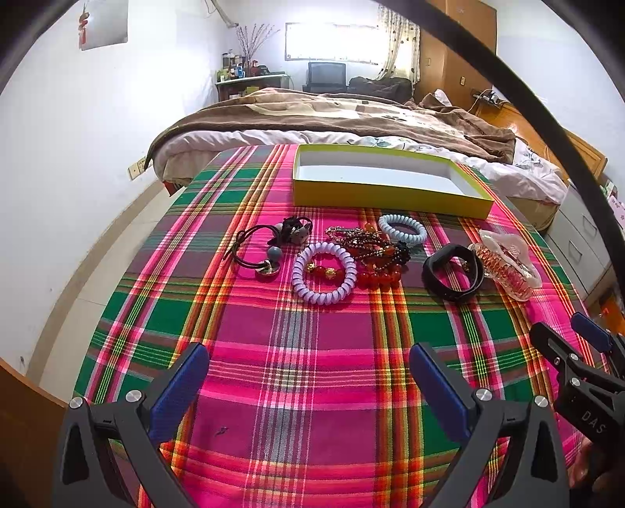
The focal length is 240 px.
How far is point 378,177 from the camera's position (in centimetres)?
33.4

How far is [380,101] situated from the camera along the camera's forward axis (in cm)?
160.3

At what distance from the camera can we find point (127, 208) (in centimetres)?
111.8

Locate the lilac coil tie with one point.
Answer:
(324, 274)

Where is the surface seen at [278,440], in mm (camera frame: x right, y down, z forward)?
(-18, 95, 112)

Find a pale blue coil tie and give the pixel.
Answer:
(402, 229)

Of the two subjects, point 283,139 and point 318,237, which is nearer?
point 318,237

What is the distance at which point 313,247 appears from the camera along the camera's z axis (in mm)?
196

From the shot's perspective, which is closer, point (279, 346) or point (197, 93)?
point (279, 346)

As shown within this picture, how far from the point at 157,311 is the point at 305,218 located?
16.5cm

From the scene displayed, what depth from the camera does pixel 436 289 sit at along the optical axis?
0.18m

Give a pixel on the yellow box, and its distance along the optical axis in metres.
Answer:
(391,194), 0.256 metres

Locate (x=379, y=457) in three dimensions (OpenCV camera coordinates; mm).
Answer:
(39, 105, 104)

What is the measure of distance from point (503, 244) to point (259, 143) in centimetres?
70.5

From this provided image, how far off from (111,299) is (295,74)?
2.97m

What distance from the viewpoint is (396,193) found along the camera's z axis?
25.5cm

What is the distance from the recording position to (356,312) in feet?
0.58

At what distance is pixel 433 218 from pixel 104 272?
133.9cm

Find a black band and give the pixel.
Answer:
(453, 272)

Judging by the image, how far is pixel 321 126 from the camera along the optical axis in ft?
2.32

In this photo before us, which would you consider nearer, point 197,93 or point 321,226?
point 321,226
